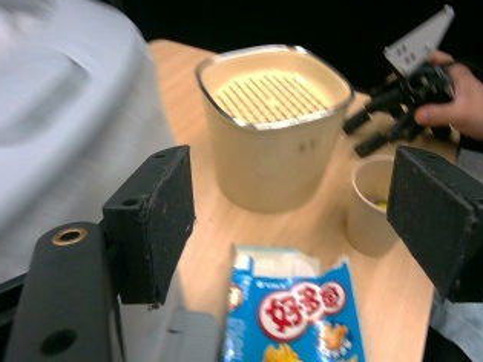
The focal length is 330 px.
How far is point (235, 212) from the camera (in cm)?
37.7
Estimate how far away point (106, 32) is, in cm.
11.9
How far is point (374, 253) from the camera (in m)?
0.339
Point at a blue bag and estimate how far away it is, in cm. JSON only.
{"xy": [293, 316], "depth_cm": 27.8}
